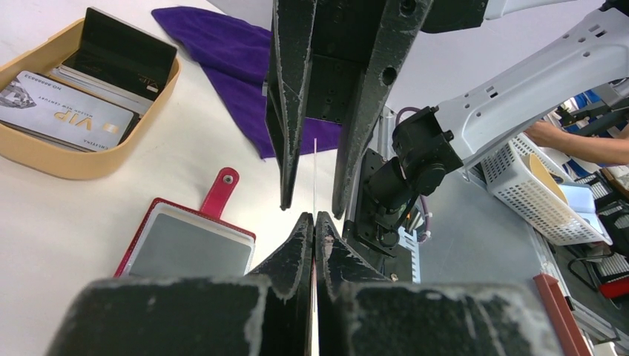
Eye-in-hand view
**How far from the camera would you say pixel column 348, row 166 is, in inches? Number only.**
6.7

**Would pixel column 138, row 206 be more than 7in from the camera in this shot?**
Yep.

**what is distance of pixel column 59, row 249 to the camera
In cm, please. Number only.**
23.4

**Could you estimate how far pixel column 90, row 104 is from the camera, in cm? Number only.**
28.0

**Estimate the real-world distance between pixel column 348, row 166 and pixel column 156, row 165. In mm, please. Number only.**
233

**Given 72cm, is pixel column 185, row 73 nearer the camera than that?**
Yep.

